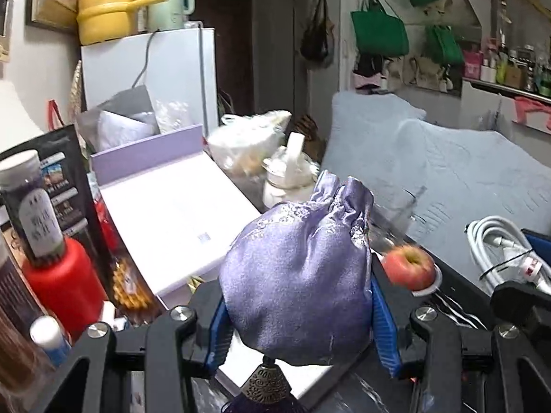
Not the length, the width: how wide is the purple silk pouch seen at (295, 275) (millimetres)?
Close to 52 mm.
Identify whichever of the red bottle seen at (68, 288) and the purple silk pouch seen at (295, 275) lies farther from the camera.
It's the red bottle.
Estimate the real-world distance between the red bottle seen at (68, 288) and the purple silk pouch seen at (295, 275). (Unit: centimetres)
approx 29.5 cm
